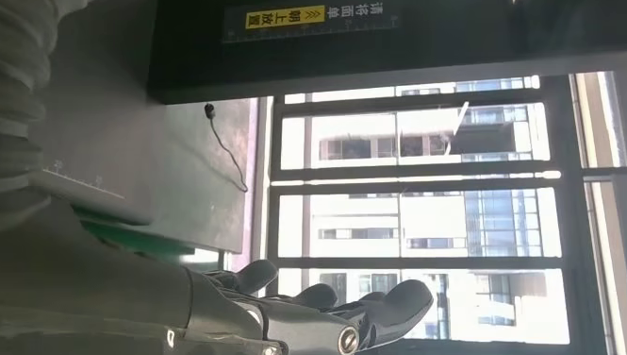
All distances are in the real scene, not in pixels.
As the crow flies, point 342,147 to point 444,51 is 2.7 metres.
In the comparison between point 349,139 and point 352,50, the closer to the camera is point 352,50.
In this image, the depth of point 342,147 is roughly 3.1 metres.
Of point 444,51 and point 566,105, the one sitting further away is point 566,105.
From the lens, point 297,245 is about 3.0 metres away.
The camera is separated from point 184,17 by 0.5 metres.
In the real scene, point 566,105 and point 184,17 are separated by 2.9 metres, point to point.
